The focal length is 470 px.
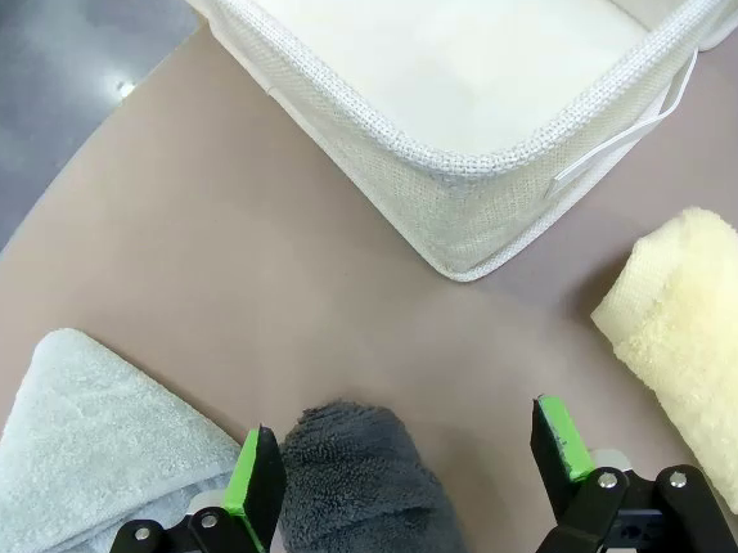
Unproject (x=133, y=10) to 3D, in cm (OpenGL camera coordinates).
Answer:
(-94.4, 108.9, -150.8)

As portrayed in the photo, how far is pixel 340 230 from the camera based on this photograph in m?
0.261

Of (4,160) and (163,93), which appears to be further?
(4,160)

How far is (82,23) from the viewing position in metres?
1.576

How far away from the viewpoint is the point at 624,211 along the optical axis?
230 mm

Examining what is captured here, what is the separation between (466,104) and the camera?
0.827 ft

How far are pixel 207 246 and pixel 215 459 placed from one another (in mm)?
130

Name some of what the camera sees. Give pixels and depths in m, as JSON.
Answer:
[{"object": "grey roll", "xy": [360, 489], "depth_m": 0.173}, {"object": "mint towel", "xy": [70, 449], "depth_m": 0.166}, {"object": "yellow roll", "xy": [694, 320], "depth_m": 0.151}]

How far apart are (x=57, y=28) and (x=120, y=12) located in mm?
448

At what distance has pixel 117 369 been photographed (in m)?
0.244

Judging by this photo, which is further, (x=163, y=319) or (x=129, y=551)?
(x=163, y=319)

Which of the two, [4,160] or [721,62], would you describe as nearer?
[721,62]

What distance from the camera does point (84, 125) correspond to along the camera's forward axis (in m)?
1.460

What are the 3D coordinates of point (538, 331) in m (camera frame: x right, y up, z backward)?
(0.089, -0.028, -0.233)

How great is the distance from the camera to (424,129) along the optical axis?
25.4cm

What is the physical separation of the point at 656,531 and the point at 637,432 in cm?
16.0

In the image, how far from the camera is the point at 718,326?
147 millimetres

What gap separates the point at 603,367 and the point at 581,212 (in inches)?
3.29
